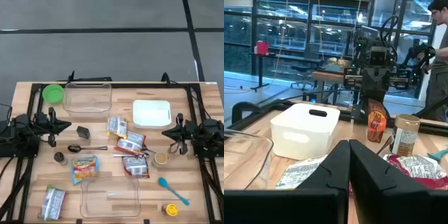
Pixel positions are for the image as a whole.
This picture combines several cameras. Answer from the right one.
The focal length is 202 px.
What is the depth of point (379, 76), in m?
0.538
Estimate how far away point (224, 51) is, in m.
4.606
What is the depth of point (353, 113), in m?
0.775
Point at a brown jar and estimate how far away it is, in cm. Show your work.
Pixel: (405, 134)
Edges: (395, 134), (416, 136)
Apparent size = sqrt((416 - 395)^2 + (136 - 134)^2) = 21 px
Physical size ≈ 5.0 cm
Distance from the camera = focal length * physical size / apparent size = 202 * 5.0 / 21 = 48.1 cm
